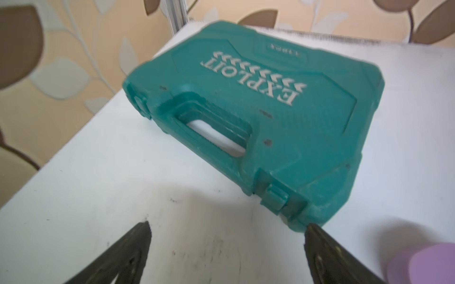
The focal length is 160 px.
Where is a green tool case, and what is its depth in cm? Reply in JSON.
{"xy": [270, 98], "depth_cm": 15.3}
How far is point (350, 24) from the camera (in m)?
0.330
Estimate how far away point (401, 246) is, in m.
0.131
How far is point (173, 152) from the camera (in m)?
0.188
